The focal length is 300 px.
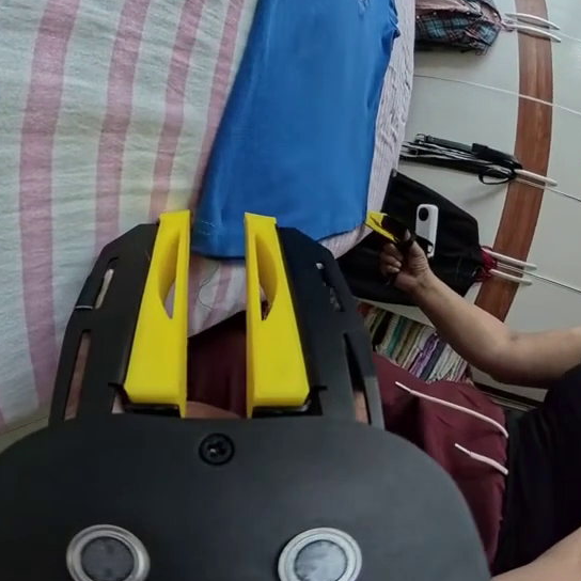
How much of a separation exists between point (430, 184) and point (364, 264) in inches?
26.79

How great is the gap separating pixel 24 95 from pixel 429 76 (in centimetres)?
231.1

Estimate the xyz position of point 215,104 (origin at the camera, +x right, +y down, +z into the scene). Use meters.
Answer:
(-0.046, -0.125, 0.172)

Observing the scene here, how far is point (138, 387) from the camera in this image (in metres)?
0.064

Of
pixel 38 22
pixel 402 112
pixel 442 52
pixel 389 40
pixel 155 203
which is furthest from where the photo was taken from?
pixel 442 52

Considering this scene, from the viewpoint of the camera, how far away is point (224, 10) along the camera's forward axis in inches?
5.55

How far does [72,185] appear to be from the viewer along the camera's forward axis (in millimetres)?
104

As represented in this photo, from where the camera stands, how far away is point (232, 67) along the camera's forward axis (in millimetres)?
172

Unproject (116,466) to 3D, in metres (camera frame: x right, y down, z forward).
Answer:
(-0.029, 0.035, 0.046)

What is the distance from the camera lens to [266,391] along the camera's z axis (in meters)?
0.071

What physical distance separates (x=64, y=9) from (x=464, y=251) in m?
2.030

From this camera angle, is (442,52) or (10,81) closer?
(10,81)

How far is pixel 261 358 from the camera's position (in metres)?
0.077

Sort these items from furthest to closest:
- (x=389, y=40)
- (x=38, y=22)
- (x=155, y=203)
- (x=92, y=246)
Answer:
(x=389, y=40), (x=155, y=203), (x=92, y=246), (x=38, y=22)

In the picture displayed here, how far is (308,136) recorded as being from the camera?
308 millimetres

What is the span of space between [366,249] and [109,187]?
188.0 centimetres

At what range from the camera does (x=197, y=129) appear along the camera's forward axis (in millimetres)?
167

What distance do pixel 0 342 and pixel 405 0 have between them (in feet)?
4.596

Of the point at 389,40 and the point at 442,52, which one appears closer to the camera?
the point at 389,40

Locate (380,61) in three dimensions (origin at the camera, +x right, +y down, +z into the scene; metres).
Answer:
(0.229, -0.467, 0.523)

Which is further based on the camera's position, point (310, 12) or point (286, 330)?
point (310, 12)

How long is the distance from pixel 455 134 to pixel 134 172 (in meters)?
2.139

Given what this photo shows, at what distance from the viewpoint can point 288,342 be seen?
0.081 metres
